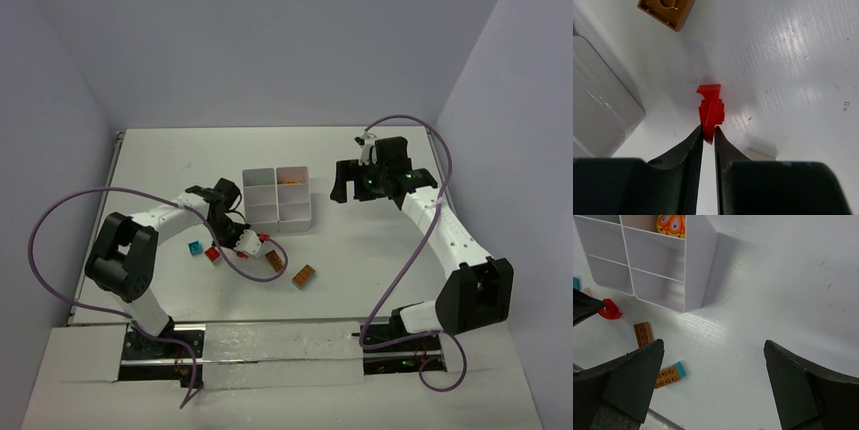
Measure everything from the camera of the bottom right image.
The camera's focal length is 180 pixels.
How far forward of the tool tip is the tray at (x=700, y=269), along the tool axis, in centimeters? About 15.5 cm.
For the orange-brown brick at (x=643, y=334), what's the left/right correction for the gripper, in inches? Left: 6.3 in.
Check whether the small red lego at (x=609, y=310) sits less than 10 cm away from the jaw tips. No.
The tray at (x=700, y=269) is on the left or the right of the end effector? Left.
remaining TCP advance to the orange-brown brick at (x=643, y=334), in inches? About 5.4 in.
